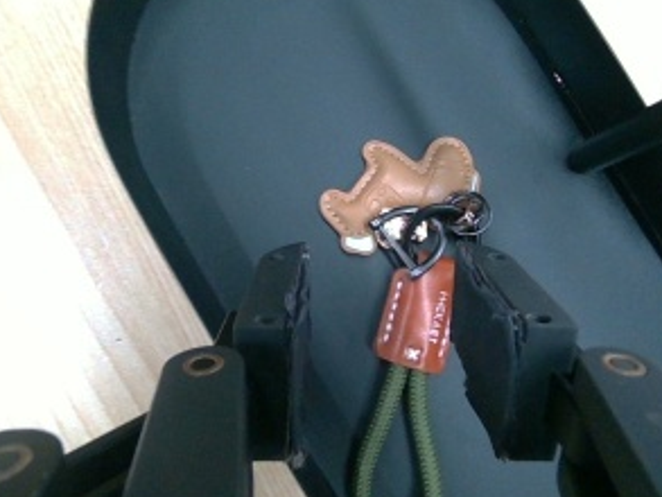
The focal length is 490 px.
the depth at the spot at <432, 41>, in cm?
Around 18.5 centimetres.
How far is the clasp near <428, 227> from where the picture was taken, in cm?
17.7 centimetres, roughly.
depth of the spot at <77, 391>
Give it in cm.
It's 17.8 centimetres away.
Measure the straight-line distance from the clasp near <428, 227> to the spot at <170, 301>. Give it in cm.
approx 9.7 centimetres
Camera distance of the spot at <421, 380>, in cm?
Estimated at 17.1 centimetres.
Please estimate how far the spot at <240, 44> lies from the spot at <432, 41>. Give it in cm.
Estimated: 7.2 centimetres.
